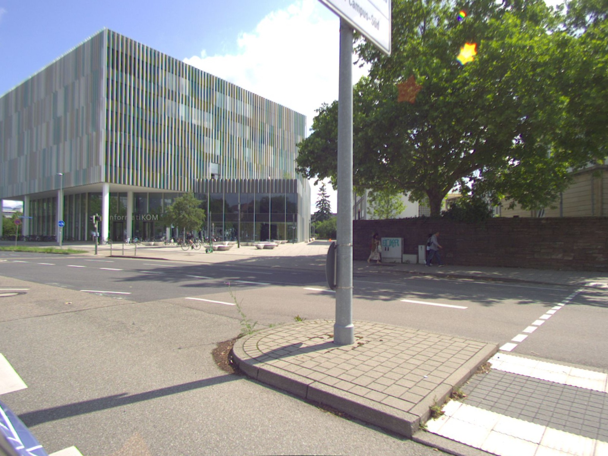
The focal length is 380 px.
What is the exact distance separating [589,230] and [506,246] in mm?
3216

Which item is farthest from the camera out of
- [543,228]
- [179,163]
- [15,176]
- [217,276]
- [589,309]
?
[15,176]

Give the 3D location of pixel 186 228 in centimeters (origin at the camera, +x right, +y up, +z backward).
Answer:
(-1305, -6, -4212)

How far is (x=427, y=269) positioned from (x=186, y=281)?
423 inches

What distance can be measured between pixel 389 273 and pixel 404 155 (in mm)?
4917

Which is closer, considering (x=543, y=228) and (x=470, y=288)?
(x=470, y=288)

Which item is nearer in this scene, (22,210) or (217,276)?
(217,276)

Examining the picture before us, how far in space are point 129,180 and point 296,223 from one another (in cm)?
2491

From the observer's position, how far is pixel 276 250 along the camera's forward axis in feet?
109

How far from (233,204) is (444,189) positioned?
1714 inches

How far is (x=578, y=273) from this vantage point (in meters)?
15.3

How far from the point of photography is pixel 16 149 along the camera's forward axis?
6947cm

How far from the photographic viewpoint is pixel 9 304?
7.82 metres

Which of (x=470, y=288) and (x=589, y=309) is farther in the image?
(x=470, y=288)

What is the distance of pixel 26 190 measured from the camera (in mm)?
65742

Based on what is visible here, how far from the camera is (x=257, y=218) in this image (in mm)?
60771

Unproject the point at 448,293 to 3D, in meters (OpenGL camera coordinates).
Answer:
(3.73, -1.64, -9.82)

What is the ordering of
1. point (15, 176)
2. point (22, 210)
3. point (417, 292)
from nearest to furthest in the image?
point (417, 292) < point (15, 176) < point (22, 210)

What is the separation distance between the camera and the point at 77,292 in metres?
9.19

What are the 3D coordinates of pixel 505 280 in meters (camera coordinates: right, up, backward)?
(7.59, -1.91, -14.31)

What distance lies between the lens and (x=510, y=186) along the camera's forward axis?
19.8 meters

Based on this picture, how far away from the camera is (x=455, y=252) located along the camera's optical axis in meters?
19.2

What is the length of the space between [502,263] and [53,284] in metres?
18.0
